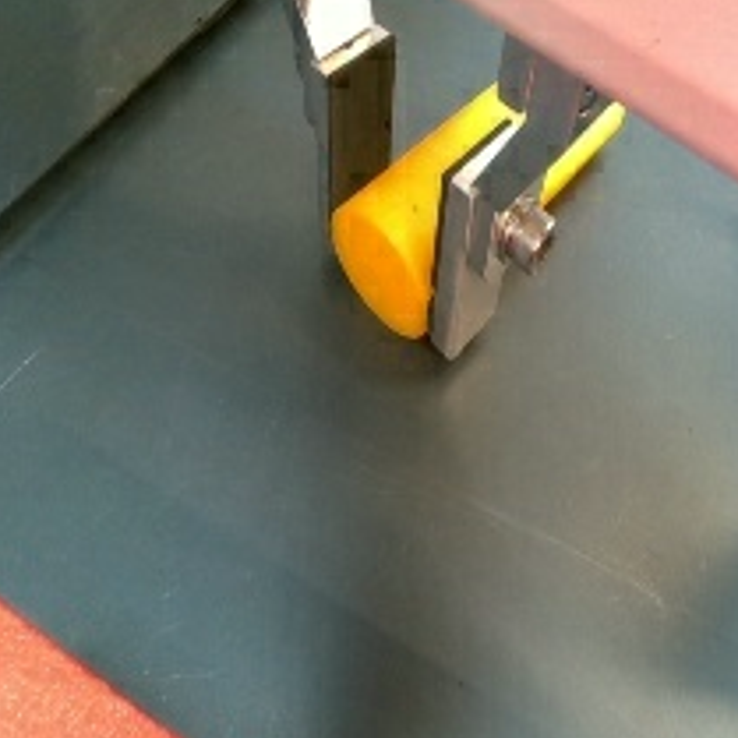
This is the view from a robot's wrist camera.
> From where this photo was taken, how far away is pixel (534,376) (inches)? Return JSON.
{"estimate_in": 6}
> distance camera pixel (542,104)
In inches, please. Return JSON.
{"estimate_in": 4}
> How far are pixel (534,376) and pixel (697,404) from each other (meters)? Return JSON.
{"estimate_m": 0.04}
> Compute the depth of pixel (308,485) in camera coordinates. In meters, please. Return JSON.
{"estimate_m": 0.13}
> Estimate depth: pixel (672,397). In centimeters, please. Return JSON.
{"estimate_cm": 14}
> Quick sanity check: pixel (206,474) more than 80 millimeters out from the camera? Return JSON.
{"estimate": true}
